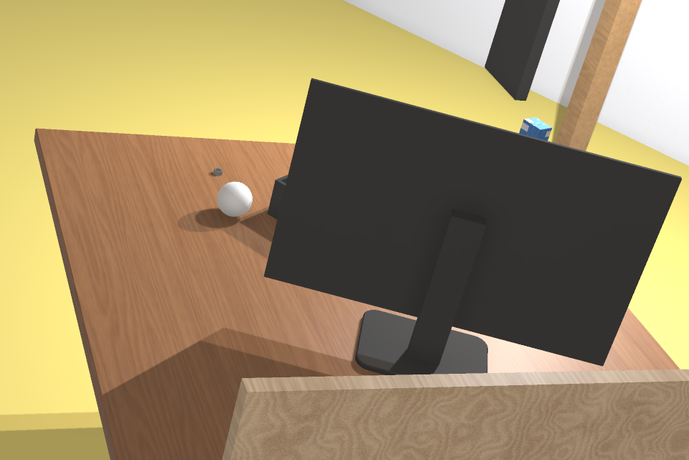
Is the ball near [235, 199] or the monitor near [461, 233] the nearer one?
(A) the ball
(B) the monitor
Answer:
B
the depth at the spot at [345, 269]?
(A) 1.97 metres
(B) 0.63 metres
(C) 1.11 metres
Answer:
A
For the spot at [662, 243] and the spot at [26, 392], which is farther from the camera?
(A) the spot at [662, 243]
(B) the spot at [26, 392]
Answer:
A
